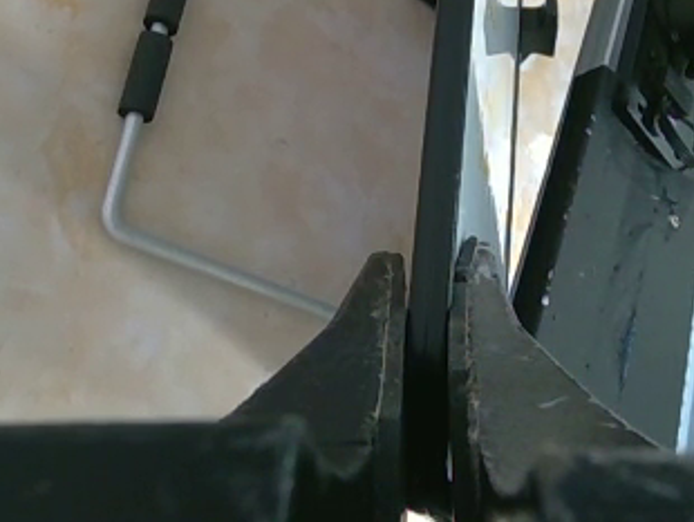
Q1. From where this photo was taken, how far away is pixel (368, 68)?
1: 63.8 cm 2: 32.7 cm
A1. 2

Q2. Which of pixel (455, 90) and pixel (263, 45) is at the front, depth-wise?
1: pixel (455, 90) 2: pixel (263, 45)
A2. 1

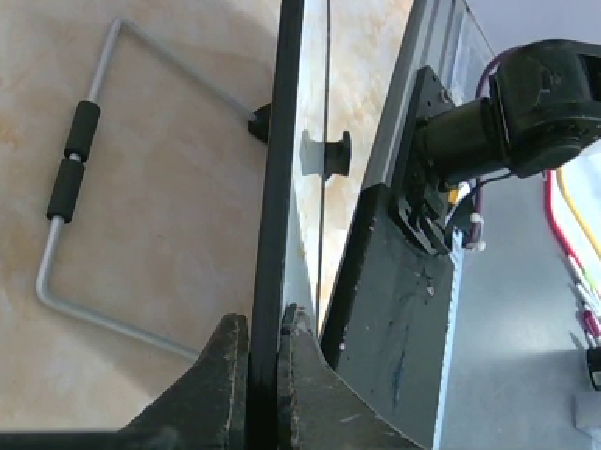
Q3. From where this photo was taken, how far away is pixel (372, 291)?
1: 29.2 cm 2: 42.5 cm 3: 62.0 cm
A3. 2

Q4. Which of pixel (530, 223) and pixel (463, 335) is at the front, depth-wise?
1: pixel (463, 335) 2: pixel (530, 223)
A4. 1

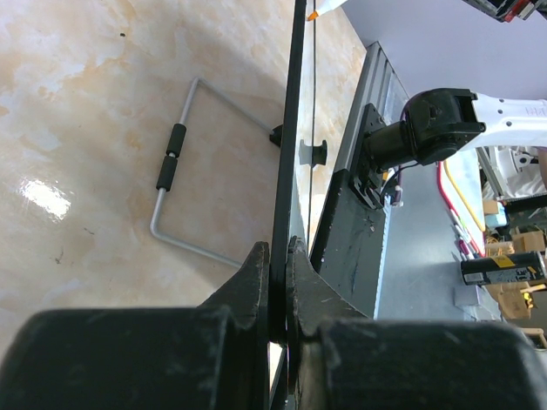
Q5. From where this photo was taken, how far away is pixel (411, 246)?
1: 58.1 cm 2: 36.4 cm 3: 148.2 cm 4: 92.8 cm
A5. 1

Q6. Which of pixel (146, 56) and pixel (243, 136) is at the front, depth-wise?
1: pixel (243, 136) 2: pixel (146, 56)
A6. 2

